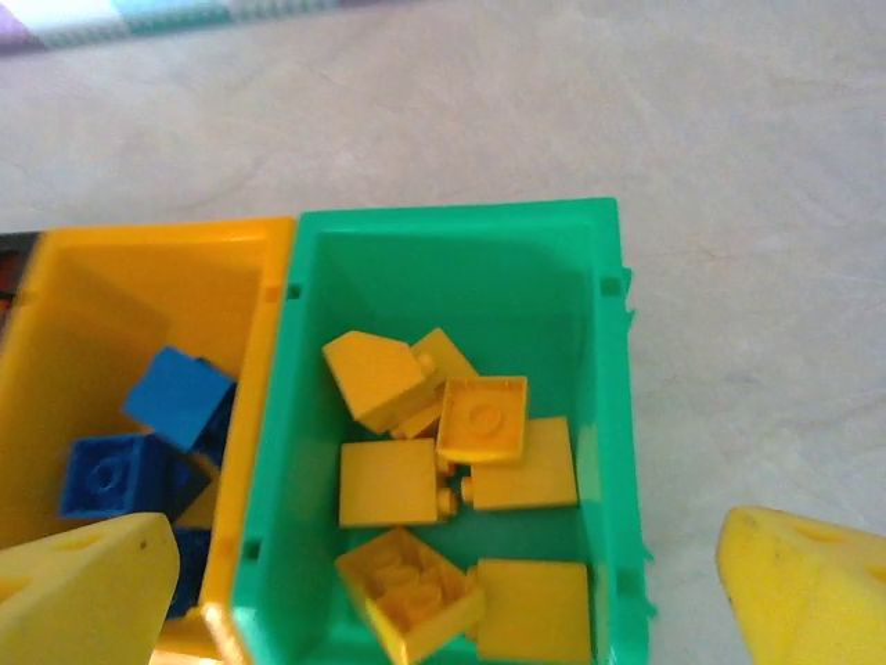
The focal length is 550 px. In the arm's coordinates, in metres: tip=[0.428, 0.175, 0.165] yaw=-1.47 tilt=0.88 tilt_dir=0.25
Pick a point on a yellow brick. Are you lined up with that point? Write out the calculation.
Yellow brick: at (536, 481)
Going straight down, the gripper lands at: (502, 554)
Gap right in the image ≈ 0.015 m
Gap up in the image ≈ 0.025 m
Image right, in the arm's axes = (cos(yaw), sin(yaw)) = (cos(-1.47), sin(-1.47)) = (0.101, -0.995)
Image up, in the arm's axes = (-sin(yaw), cos(yaw)) = (0.995, 0.101)
Move = gap right · image right + gap up · image up = 0.015 · (0.101, -0.995) + 0.025 · (0.995, 0.101) = (0.026, -0.012) m
Target = tip + move = (0.428, 0.175) + (0.026, -0.012) = (0.454, 0.163) m
Length of the move = √(0.026² + (-0.012)²) = 0.029 m
Lined up (within 0.02 m)? 0.029 ≥ 0.02, so no
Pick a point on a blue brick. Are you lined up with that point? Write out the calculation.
Blue brick: at (183, 398)
Going straight down, the gripper lands at: (502, 554)
Gap right in the image ≈ -0.122 m
Gap up in the image ≈ 0.059 m
Image right, in the arm's axes = (cos(yaw), sin(yaw)) = (cos(-1.47), sin(-1.47)) = (0.101, -0.995)
Image up, in the arm's axes = (-sin(yaw), cos(yaw)) = (0.995, 0.101)
Move = gap right · image right + gap up · image up = -0.122 · (0.101, -0.995) + 0.059 · (0.995, 0.101) = (0.046, 0.127) m
Target = tip + move = (0.428, 0.175) + (0.046, 0.127) = (0.474, 0.302) m
Length of the move = √(0.046² + 0.127²) = 0.135 m
Lined up (within 0.02 m)? 0.135 ≥ 0.02, so no
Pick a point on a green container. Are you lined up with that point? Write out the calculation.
Green container: at (523, 283)
Going straight down, the gripper lands at: (502, 554)
Gap right in the image ≈ 0.015 m
Gap up in the image ≈ 0.103 m
Image right, in the arm's axes = (cos(yaw), sin(yaw)) = (cos(-1.47), sin(-1.47)) = (0.101, -0.995)
Image up, in the arm's axes = (-sin(yaw), cos(yaw)) = (0.995, 0.101)
Move = gap right · image right + gap up · image up = 0.015 · (0.101, -0.995) + 0.103 · (0.995, 0.101) = (0.104, -0.005) m
Target = tip + move = (0.428, 0.175) + (0.104, -0.005) = (0.532, 0.170) m
Length of the move = √(0.104² + (-0.005)²) = 0.104 m
Lined up (within 0.02 m)? 0.104 ≥ 0.02, so no
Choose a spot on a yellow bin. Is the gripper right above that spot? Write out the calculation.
Yellow bin: at (105, 294)
Going straight down, the gripper lands at: (502, 554)
Gap right in the image ≈ -0.174 m
Gap up in the image ≈ 0.112 m
Image right, in the arm's axes = (cos(yaw), sin(yaw)) = (cos(-1.47), sin(-1.47)) = (0.101, -0.995)
Image up, in the arm's axes = (-sin(yaw), cos(yaw)) = (0.995, 0.101)
Move = gap right · image right + gap up · image up = -0.174 · (0.101, -0.995) + 0.112 · (0.995, 0.101) = (0.094, 0.184) m
Target = tip + move = (0.428, 0.175) + (0.094, 0.184) = (0.522, 0.359) m
Length of the move = √(0.094² + 0.184²) = 0.207 m
Lined up (within 0.02 m)? 0.207 ≥ 0.02, so no
